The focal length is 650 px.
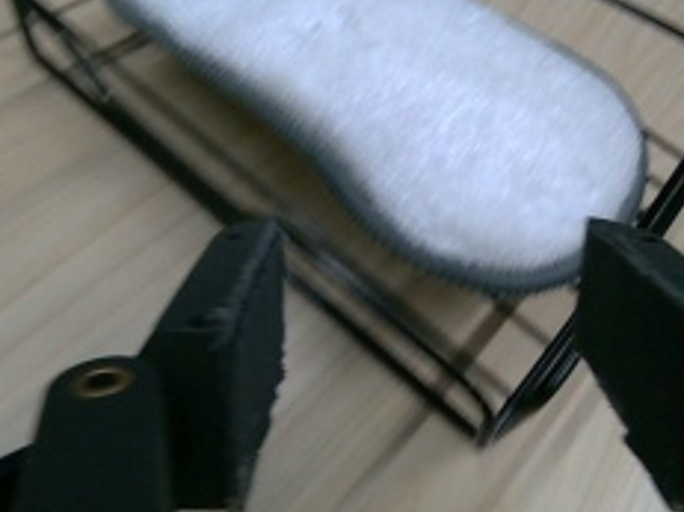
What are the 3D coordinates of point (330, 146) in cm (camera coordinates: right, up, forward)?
(-0.3, 2.8, 16.3)

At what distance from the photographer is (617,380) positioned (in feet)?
0.285

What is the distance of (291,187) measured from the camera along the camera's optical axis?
210mm

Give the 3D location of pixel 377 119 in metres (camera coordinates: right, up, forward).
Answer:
(0.009, 0.035, 0.166)

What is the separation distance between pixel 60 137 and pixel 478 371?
0.490 ft

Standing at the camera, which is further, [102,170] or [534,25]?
[534,25]

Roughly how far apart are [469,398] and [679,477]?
10.7 cm

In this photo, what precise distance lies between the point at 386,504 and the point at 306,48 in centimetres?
12.3

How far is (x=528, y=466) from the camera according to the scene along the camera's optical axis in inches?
6.79

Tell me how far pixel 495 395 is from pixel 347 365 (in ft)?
0.140

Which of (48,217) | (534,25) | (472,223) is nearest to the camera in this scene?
(472,223)

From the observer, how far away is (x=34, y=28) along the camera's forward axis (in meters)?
0.232

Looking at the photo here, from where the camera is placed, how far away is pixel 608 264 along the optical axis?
0.089 metres

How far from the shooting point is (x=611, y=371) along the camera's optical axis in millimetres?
89

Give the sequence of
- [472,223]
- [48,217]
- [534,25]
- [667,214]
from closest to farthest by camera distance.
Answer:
[472,223]
[667,214]
[48,217]
[534,25]

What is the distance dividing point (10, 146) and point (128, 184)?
0.039 meters

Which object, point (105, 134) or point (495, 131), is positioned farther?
point (105, 134)

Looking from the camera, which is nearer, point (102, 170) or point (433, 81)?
point (433, 81)

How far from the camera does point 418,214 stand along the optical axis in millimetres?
153

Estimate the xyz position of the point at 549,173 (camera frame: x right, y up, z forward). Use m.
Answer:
(0.053, 0.021, 0.159)

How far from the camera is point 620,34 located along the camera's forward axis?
28.4cm

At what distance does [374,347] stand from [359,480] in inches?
1.42

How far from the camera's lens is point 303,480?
163 millimetres
